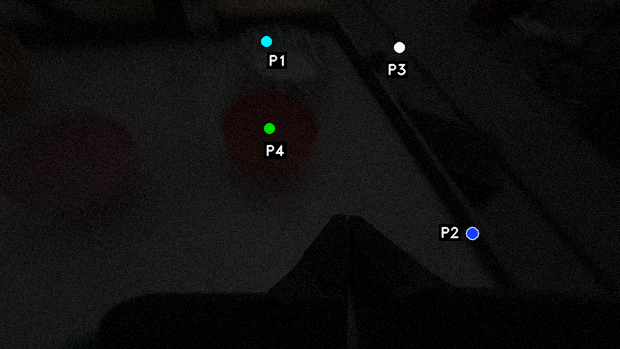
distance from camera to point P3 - 2.316 metres
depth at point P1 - 0.687 metres
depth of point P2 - 0.546 metres
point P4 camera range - 0.571 metres
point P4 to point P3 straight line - 2.079 metres
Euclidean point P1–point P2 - 0.570 metres
